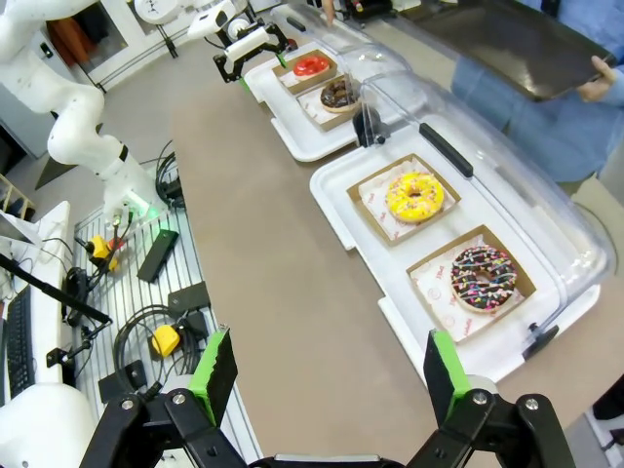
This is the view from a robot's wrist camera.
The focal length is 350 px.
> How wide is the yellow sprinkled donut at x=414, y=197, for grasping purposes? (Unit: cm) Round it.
9 cm
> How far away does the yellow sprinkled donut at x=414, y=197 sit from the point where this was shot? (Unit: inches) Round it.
21 in
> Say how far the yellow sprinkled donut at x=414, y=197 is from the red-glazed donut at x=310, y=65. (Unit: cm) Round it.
51 cm
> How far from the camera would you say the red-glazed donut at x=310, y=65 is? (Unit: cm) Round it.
83 cm
